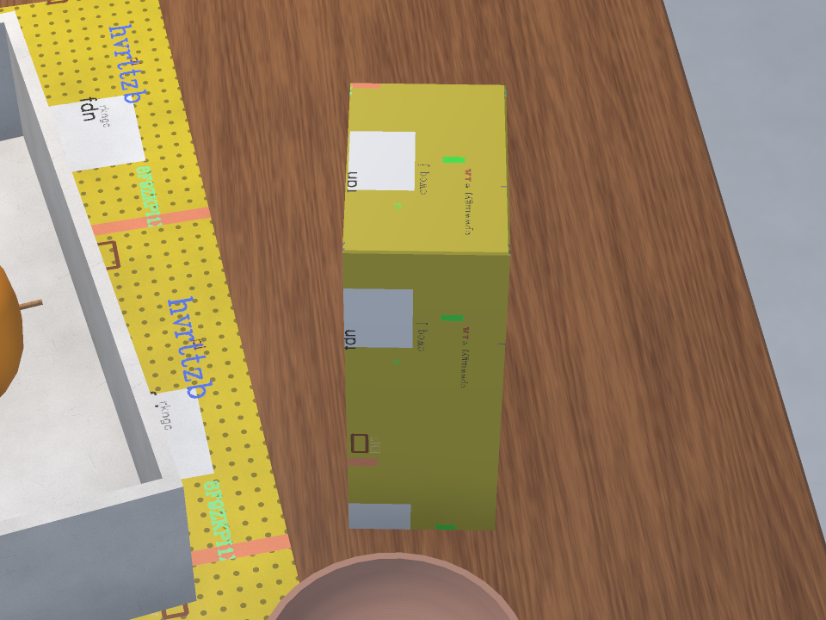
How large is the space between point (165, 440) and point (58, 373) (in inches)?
5.33

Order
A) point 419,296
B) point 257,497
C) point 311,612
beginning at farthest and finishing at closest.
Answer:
point 257,497
point 311,612
point 419,296

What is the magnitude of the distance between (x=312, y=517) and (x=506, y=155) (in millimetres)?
188

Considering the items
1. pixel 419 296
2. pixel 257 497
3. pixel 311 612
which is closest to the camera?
pixel 419 296

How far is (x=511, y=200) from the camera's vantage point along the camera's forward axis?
1034 mm

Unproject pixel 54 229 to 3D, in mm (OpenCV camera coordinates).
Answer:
(-169, -38, 1013)

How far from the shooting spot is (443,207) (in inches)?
31.22

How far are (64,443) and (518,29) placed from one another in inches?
13.74

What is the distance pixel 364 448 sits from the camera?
0.859m

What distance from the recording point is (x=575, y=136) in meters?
1.065

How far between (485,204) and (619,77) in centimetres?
32.1

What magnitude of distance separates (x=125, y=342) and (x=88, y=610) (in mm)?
108

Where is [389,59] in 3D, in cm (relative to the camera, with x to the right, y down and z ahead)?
(-1.2, -12.9, 110.3)

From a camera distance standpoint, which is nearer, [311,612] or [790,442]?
[311,612]

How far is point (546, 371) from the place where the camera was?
3.148ft

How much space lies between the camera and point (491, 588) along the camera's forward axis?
0.849m

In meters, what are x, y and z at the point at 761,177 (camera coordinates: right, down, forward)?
(0.332, -0.126, 2.041)

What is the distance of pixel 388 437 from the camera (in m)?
0.854

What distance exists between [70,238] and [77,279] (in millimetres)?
28

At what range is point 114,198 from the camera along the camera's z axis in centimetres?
103.2

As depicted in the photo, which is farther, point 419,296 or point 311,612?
point 311,612

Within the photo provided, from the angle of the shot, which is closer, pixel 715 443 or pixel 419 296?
pixel 419 296

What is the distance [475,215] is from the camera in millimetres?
790
